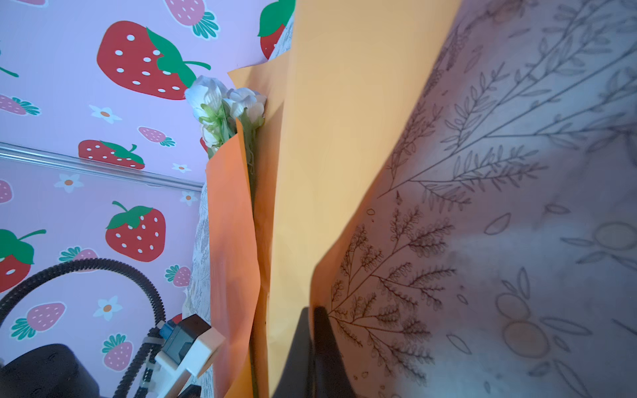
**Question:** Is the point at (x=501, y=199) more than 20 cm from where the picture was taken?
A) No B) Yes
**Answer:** A

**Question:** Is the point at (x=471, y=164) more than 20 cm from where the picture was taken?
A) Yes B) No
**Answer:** B

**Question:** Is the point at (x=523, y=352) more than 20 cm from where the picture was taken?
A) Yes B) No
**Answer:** B

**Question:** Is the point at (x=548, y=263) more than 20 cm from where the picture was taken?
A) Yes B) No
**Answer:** B

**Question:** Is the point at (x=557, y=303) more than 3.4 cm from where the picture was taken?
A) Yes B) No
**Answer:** A

